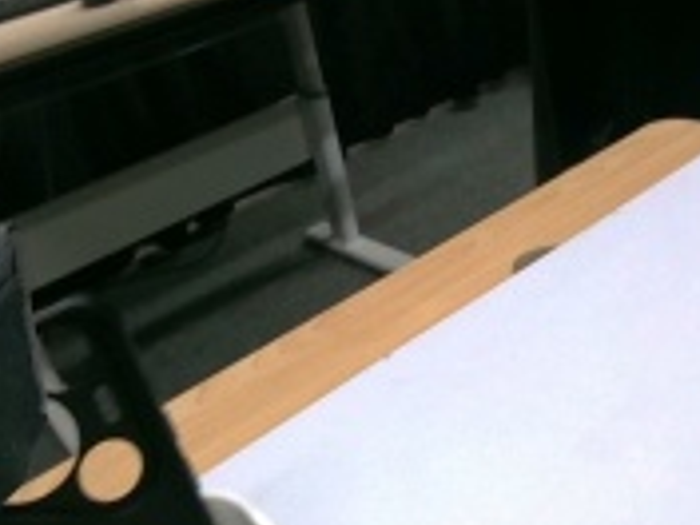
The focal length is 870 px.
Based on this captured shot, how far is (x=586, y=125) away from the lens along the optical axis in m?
1.58

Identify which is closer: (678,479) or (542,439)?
(678,479)

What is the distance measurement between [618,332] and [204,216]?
1.91m

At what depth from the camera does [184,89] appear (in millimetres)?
2061

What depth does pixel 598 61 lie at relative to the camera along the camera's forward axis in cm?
153.7

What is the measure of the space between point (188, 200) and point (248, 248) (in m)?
0.33

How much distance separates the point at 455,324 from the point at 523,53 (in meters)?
2.45

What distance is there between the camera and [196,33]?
1.14 meters

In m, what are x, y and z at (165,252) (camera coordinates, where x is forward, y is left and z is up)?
(2.265, 0.478, 0.024)

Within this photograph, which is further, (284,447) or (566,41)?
(566,41)

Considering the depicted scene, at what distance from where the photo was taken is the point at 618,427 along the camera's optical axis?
38.2cm

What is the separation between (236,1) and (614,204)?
71.4 cm

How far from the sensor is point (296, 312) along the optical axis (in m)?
1.86

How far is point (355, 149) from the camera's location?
2523 mm

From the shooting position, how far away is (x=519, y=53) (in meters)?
2.77

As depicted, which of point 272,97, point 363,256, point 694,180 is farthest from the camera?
point 272,97

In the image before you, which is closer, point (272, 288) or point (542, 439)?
point (542, 439)

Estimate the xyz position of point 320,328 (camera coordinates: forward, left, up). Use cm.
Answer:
(54.4, 1.8, -4.2)

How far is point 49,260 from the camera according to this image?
174.7 cm

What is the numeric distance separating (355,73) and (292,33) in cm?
65.7

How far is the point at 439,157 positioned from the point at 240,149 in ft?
2.25

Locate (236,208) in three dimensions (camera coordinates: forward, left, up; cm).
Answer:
(241.9, 31.2, 14.7)

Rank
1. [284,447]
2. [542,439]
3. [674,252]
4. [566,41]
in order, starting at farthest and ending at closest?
[566,41]
[674,252]
[284,447]
[542,439]
